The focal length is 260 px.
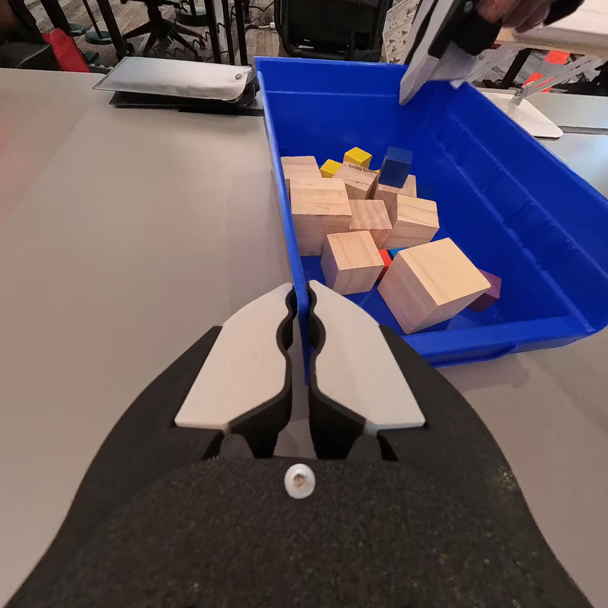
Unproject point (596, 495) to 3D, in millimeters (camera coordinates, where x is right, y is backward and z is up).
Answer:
(192, -167, -125)

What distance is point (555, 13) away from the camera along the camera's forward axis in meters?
0.229

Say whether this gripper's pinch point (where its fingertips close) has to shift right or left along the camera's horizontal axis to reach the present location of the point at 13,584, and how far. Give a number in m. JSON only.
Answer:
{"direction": "left", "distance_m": 0.142}

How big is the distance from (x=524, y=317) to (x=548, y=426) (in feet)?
0.271

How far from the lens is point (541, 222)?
0.651 ft

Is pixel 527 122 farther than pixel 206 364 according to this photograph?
Yes

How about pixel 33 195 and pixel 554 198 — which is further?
pixel 33 195

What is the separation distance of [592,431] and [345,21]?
178.5cm

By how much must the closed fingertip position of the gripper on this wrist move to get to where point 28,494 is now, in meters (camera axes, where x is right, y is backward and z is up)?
(-0.153, 0.000, -0.116)

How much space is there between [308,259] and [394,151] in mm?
131

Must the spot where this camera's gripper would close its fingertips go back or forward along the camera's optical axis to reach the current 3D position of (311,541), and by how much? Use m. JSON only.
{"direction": "back", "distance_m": 0.101}

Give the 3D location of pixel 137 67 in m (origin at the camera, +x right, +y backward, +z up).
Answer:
(-0.246, -0.379, 0.351)

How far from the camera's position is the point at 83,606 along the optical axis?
3.6 centimetres

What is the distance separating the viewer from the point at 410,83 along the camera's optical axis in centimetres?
26.3

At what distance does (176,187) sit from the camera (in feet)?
0.949

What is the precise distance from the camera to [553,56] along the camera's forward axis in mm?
1383

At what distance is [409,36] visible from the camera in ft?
0.861

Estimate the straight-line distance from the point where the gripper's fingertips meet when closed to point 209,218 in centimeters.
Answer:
17.9

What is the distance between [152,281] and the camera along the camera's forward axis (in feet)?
0.731

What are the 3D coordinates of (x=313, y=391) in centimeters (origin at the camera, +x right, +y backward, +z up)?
(0.3, -7.1, -2.4)

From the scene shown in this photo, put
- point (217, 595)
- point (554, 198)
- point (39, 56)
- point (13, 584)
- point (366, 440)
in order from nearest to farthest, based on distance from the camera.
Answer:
point (217, 595), point (366, 440), point (13, 584), point (554, 198), point (39, 56)

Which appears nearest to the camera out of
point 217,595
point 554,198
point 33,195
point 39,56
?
point 217,595

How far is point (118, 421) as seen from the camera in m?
0.063

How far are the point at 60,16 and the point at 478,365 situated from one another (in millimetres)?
2981

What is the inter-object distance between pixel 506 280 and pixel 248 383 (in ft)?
0.820

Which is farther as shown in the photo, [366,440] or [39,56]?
[39,56]

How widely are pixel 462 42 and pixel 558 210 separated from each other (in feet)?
0.578
